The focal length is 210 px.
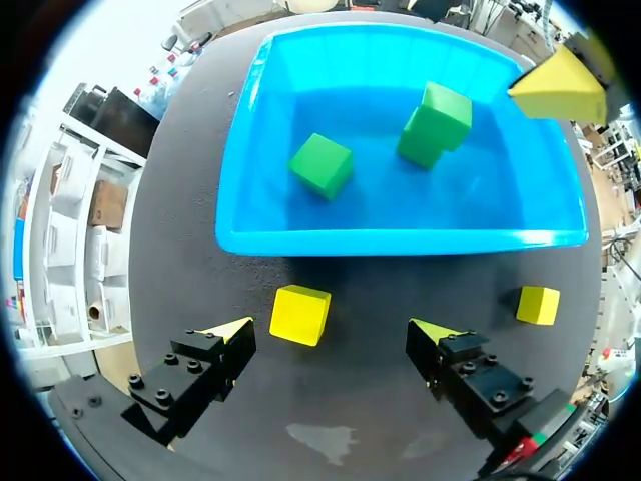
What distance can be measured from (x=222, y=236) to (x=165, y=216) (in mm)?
155

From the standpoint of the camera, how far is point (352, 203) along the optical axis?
0.145 metres

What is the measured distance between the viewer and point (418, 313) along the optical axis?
0.137 meters

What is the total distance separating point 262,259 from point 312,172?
2.95 inches

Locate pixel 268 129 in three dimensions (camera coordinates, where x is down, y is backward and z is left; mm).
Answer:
(-70, -111, 37)

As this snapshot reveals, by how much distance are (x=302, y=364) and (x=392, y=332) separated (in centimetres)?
7.1

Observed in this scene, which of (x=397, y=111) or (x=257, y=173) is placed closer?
(x=257, y=173)

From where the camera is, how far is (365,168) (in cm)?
14.7

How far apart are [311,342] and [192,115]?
0.922ft

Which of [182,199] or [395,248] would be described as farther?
[182,199]

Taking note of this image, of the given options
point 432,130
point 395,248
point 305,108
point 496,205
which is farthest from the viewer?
point 305,108

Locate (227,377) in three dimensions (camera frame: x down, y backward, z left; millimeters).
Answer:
(56, -68, 43)

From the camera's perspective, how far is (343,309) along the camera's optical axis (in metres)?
0.143

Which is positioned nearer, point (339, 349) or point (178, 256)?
point (339, 349)

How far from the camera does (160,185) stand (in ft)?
0.580

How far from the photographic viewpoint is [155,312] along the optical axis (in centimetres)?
15.9

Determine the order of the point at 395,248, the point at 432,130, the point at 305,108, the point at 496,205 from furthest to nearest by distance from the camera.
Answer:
the point at 305,108
the point at 496,205
the point at 432,130
the point at 395,248

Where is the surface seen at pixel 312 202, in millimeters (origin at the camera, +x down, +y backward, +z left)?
(-30, -148, 12)

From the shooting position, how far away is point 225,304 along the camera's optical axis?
0.153 m

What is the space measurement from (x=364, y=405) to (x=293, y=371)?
0.209ft

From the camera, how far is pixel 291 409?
13.6cm

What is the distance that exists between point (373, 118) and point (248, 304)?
18.0 cm

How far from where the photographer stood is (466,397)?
1.68 inches
